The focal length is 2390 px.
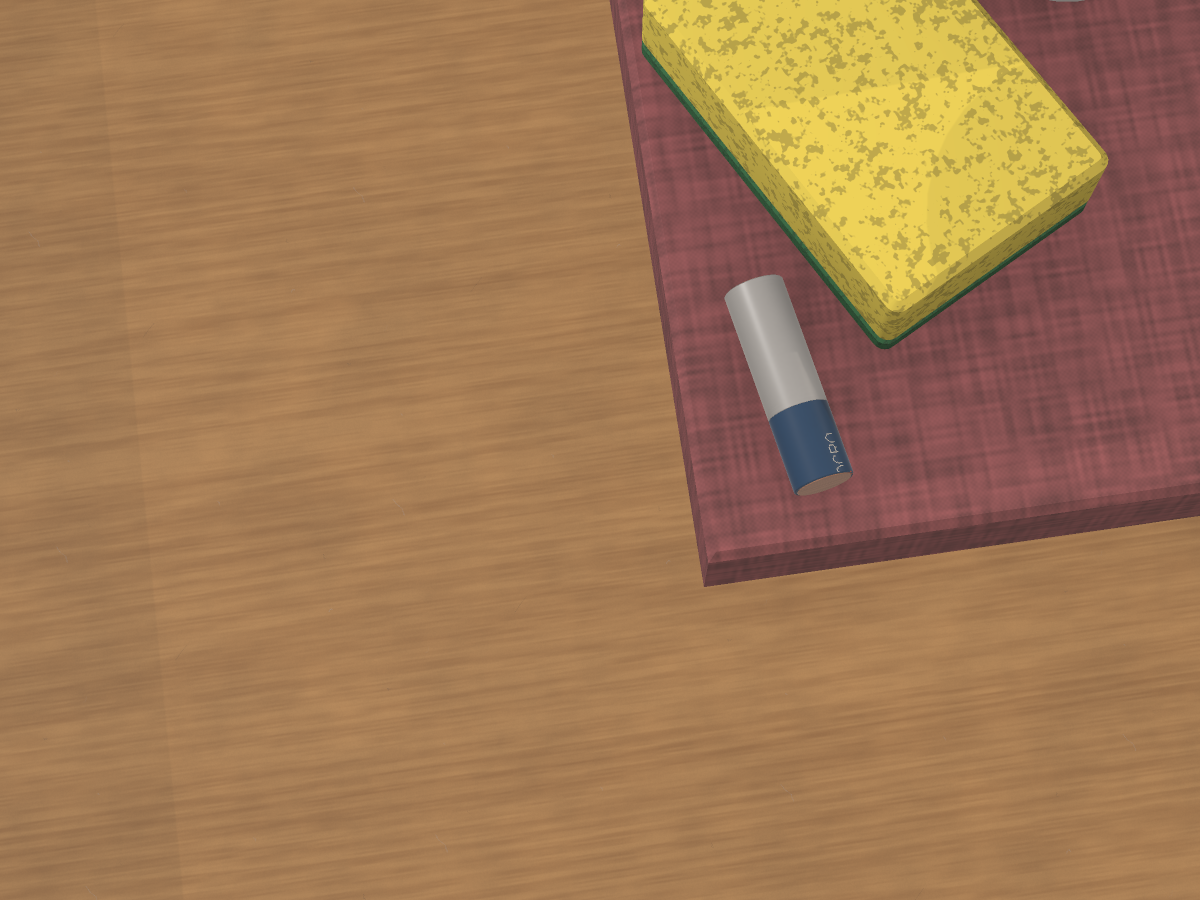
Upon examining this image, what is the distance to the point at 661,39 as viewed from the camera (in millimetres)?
558

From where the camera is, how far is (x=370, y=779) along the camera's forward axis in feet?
4.537

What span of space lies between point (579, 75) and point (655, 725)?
0.413 meters

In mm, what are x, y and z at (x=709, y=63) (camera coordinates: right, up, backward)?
(25, 89, -547)

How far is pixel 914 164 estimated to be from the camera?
0.541 metres

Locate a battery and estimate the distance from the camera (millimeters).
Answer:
(788, 385), 543 millimeters

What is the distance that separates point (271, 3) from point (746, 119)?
102.1 cm

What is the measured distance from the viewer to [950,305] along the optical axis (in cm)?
56.2

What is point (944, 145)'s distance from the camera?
54.2 centimetres

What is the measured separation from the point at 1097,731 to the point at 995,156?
2.958 ft

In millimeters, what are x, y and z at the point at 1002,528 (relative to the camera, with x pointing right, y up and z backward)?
(94, -18, -559)

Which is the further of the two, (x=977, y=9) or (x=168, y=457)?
(x=168, y=457)

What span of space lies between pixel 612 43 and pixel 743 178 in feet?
3.139

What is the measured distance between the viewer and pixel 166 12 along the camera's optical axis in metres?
1.512

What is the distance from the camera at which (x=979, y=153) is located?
0.541 metres

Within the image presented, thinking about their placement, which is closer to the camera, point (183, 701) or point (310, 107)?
point (183, 701)

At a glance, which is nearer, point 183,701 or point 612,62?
point 183,701

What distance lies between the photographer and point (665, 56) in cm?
56.4
